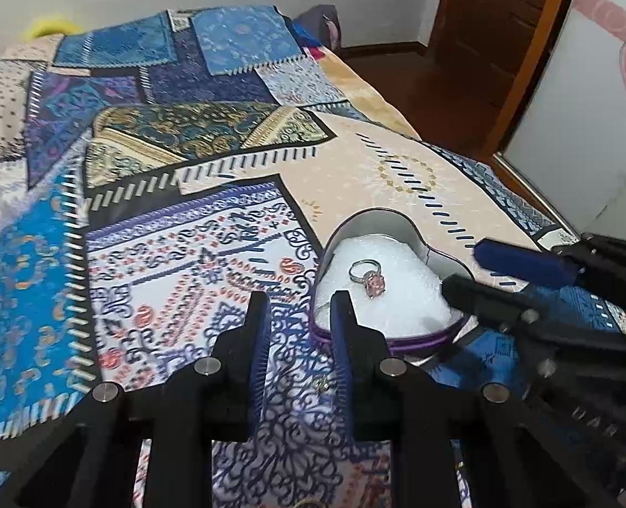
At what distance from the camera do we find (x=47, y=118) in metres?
0.323

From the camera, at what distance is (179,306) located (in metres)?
0.211

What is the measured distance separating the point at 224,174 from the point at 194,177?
1.01 inches

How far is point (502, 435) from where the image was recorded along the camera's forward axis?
0.056 meters

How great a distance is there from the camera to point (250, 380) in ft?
0.257

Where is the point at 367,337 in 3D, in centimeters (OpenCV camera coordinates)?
(1.6, 2.4, 9.6)

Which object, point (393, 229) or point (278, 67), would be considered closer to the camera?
point (393, 229)

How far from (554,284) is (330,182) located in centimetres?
19.5

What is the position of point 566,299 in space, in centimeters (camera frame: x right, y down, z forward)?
(19.7, 4.2, 21.0)

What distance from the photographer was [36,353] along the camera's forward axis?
0.505 feet

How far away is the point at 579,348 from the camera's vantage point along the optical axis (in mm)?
90

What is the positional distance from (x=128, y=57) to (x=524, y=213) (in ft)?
2.275

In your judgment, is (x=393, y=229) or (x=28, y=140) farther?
(x=28, y=140)

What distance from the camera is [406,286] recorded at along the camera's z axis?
0.674 feet

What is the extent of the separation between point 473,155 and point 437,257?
1.384 meters

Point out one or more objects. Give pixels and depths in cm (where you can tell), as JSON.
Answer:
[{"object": "tin", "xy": [379, 220], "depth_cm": 22.8}, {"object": "foam", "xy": [407, 297], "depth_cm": 20.1}, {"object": "pink-stone ring", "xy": [371, 276]}, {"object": "bedspread", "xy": [169, 303], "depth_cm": 21.1}]

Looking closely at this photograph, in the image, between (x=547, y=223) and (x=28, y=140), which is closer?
(x=547, y=223)

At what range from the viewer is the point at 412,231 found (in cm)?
21.7
